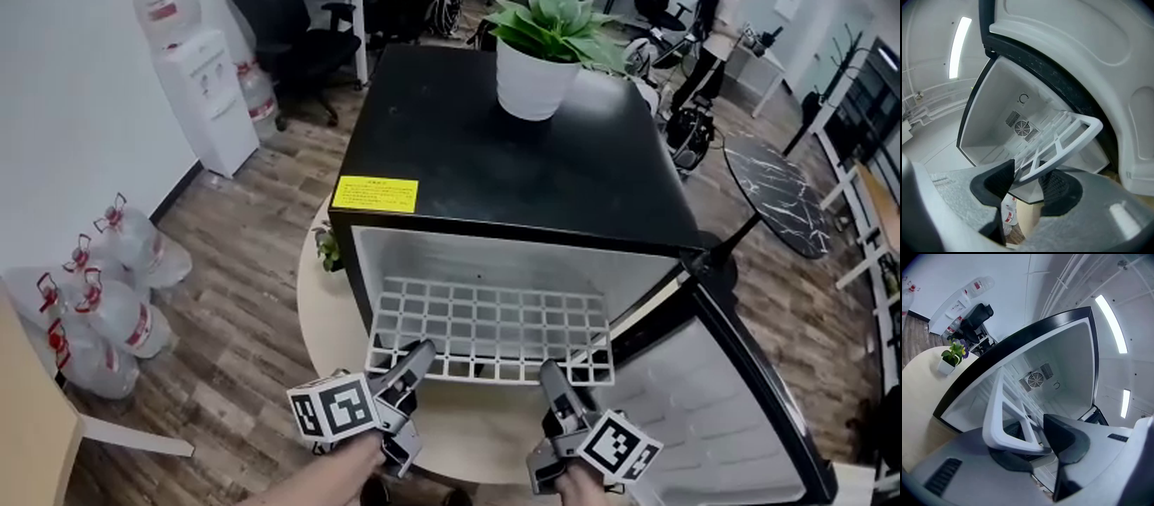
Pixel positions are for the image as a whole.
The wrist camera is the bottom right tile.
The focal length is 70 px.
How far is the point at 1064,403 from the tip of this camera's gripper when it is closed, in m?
0.331

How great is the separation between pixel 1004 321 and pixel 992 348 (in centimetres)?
299.1

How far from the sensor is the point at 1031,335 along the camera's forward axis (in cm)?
9.9

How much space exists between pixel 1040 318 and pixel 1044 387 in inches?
141.62

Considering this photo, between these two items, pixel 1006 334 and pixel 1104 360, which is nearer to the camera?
pixel 1104 360

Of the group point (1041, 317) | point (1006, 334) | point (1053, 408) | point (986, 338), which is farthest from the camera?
point (1006, 334)

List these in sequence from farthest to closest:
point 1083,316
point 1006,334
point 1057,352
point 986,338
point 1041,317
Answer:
point 1006,334 → point 1041,317 → point 986,338 → point 1057,352 → point 1083,316

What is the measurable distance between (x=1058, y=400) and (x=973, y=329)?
2296 millimetres

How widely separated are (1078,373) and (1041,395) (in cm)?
25.2

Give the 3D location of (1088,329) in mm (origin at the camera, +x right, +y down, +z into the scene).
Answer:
(126, -111, 111)

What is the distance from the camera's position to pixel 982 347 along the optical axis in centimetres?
203.1

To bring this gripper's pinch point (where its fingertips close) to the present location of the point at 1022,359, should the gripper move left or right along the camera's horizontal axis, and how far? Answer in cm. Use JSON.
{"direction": "left", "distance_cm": 4.6}

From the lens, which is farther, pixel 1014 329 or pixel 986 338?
pixel 1014 329

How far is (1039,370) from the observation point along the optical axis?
0.360 m

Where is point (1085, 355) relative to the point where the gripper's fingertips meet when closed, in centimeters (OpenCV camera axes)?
(13.5, -12.0, 5.4)

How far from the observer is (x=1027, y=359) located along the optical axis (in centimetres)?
32.3

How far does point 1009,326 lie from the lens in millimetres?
2616

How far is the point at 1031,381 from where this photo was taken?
36.5 cm

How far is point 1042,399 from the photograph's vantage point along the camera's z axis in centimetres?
44.7

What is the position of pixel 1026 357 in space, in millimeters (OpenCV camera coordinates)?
(-6, -100, 318)

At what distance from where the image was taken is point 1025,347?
4.20 inches

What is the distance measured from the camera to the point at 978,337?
5.595ft

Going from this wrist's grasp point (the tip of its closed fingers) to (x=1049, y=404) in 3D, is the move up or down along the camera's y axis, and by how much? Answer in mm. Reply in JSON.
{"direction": "down", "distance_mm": 96}

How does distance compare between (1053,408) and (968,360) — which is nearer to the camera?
(1053,408)

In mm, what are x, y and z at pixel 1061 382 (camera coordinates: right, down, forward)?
(206, 14, 428)

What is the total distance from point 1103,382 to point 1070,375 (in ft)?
13.414

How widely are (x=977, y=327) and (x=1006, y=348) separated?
2272 mm
